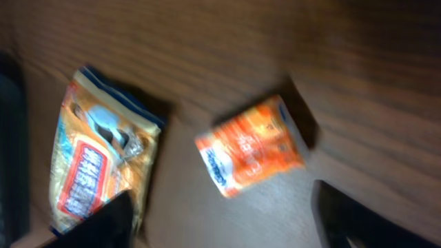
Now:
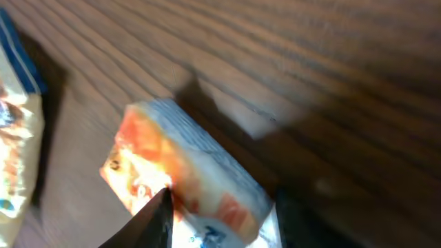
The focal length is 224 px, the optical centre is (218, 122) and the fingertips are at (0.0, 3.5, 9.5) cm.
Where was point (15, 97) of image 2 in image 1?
[149, 129]
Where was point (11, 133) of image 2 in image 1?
[137, 161]
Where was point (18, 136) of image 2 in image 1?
[141, 162]
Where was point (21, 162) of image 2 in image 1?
[140, 185]
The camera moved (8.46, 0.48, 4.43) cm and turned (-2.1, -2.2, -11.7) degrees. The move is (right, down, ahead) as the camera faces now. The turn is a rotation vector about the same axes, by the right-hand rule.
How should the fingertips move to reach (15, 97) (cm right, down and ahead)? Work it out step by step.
In image 1: (149, 129)
Lens distortion: small
With the camera's turn undone = (149, 129) rotated by (2.1, 2.2, 11.7) degrees = (159, 108)
Shift in x = 159 − 15 = 144 px
Pixels from centre = 159 − 218 = -59 px
Depth = (focal length × move right − pixels from centre × move ahead) ÷ shift = (224 × 8.46 − (-59) × 4.43) ÷ 144 = (1895.04 − (-261.37)) ÷ 144 = 2156.41 ÷ 144 = 15.0 cm
Right of the camera = (x − centre x) × depth ÷ focal length = (15 − 218) × 15.0 ÷ 224 = -13.6 cm
Down from the camera = (y − centre y) × depth ÷ focal length = (97 − 122) × 15.0 ÷ 224 = -1.7 cm
From the fingertips = (right, down, depth) − fingertips = (-13.6, -1.7, 15.0) − (0.0, 3.5, 9.5) = (-13.6, -5.2, 5.5) cm
Between the fingers? no
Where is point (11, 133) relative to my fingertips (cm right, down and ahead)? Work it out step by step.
In image 1: (137, 161)
Lens distortion: small
With the camera's turn undone = (137, 161) rotated by (2.1, 2.2, 11.7) degrees = (142, 136)
Shift in x = 142 − 11 = 131 px
Pixels from centre = 142 − 218 = -76 px
Depth = (focal length × move right − pixels from centre × move ahead) ÷ shift = (224 × 8.46 − (-76) × 4.43) ÷ 131 = (1895.04 − (-336.68)) ÷ 131 = 2231.72 ÷ 131 = 17.0 cm
Right of the camera ≈ -15.9 cm
Down from the camera ≈ 0.9 cm
From the fingertips = (right, down, depth) − fingertips = (-15.9, 0.9, 17.0) − (0.0, 3.5, 9.5) = (-15.9, -2.6, 7.5) cm
Between the fingers? no
